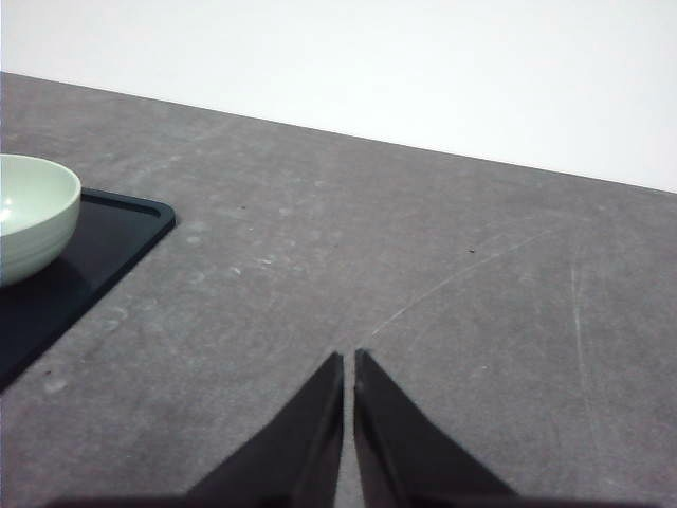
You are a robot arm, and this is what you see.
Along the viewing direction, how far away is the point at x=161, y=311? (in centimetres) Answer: about 32.4 centimetres
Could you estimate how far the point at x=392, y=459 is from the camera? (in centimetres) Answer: about 7.5 centimetres
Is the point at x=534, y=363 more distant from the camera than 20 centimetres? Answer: yes
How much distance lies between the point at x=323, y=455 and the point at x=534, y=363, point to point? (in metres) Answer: about 0.285 metres
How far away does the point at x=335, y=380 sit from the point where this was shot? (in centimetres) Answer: about 10.6 centimetres
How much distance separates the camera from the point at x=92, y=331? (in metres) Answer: about 0.299 metres
